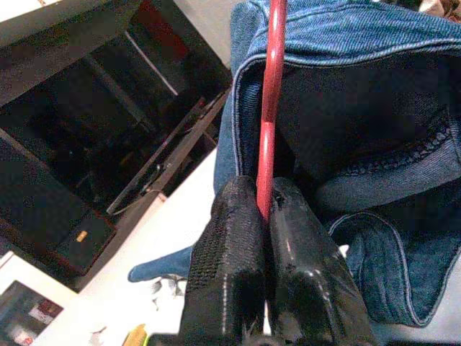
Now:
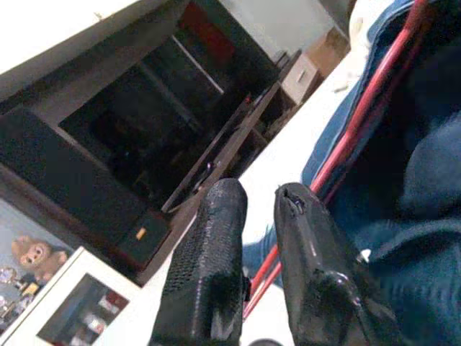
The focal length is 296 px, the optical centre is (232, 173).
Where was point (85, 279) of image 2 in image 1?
[14, 287]
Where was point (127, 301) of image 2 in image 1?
[61, 309]
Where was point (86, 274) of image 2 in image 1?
[15, 281]
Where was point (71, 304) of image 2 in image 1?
out of view
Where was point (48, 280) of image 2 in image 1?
out of view
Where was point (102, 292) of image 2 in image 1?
[34, 300]
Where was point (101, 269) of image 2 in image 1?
[33, 275]
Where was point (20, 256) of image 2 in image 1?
out of view
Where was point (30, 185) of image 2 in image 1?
out of view
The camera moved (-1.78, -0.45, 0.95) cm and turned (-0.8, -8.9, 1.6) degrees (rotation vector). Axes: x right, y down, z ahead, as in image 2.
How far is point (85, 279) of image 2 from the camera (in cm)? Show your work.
In image 1: (14, 287)
Lens distortion: small
With the camera's turn undone = (14, 287) rotated by (0.8, 8.9, -1.6) degrees = (82, 277)
Parallax in x = 82 - 85 = -3 px, too small to triangulate
Depth by eye ≈ 107.0 cm
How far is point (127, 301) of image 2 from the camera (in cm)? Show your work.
In image 1: (61, 309)
Lens distortion: small
With the camera's turn undone = (61, 309) rotated by (0.8, 8.9, -1.6) degrees = (122, 298)
Parallax in x = 122 - 127 = -5 px, too small to triangulate
Depth by eye ≈ 111.8 cm
